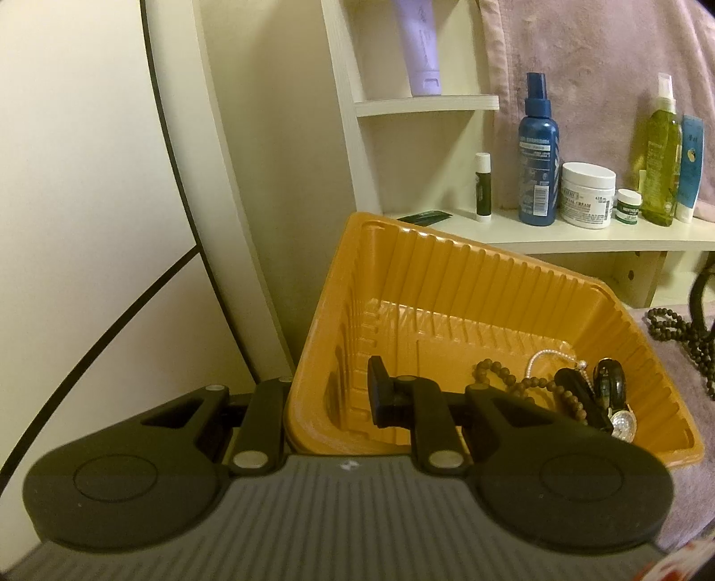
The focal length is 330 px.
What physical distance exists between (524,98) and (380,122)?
16.3cm

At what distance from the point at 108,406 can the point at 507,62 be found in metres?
0.51

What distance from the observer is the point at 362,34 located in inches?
10.94

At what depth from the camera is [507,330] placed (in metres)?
0.28

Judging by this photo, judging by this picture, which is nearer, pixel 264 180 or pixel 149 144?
pixel 149 144

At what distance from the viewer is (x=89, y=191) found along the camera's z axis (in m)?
0.21

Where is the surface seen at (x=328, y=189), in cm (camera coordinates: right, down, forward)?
(-2.5, -11.1, 38.5)

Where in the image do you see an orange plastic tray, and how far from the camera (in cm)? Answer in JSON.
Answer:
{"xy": [447, 277], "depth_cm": 26.6}

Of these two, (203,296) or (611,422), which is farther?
(203,296)

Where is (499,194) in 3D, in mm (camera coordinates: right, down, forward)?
(167, -100, 337)

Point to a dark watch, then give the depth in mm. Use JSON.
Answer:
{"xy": [603, 389], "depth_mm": 186}

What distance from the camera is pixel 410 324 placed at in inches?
9.80

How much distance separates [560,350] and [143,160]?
0.46 metres

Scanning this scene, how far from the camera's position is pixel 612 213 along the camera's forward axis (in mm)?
298

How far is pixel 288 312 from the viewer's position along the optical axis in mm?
483

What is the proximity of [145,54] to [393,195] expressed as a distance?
340mm

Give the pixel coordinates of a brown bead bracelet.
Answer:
(505, 380)

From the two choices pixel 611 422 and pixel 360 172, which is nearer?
pixel 611 422

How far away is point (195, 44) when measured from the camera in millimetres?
265

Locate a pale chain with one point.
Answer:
[549,357]

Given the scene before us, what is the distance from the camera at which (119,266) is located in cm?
25.7
